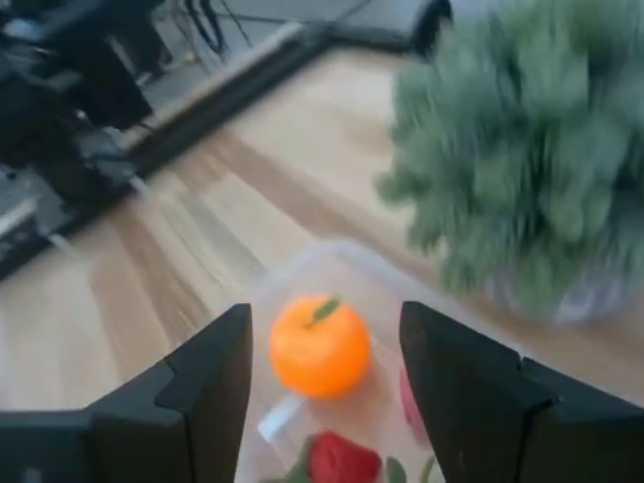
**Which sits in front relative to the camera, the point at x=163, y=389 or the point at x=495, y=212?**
The point at x=163, y=389

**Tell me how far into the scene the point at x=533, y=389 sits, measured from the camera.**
6.6 cm

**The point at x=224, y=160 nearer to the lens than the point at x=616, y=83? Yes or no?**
No

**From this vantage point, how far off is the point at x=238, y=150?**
47.3 cm

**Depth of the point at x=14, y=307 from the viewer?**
41.1 cm

